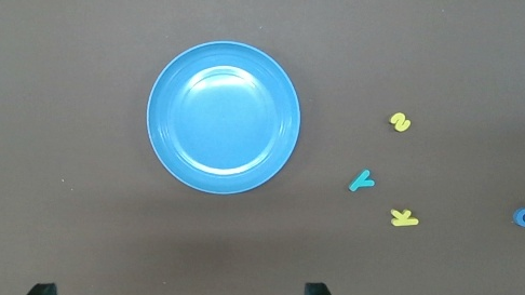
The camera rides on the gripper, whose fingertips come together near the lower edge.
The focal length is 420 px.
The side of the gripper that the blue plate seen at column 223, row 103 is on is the right.
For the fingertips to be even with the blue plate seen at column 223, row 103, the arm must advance 40.0 cm.
